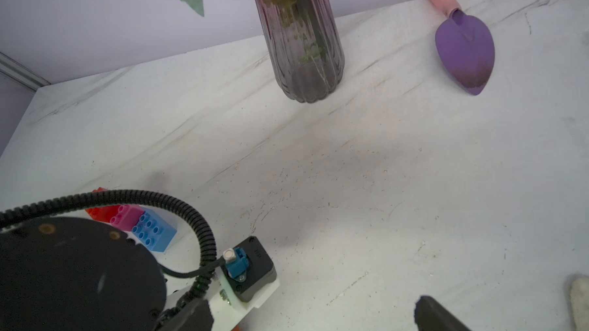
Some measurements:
[INFO] the purple trowel approach depth from the gripper tips: 25.3 cm
[INFO] gripper-frame up/down to the purple trowel: Up by 9.7 cm
[INFO] left or right from the jaws to the purple trowel: Right
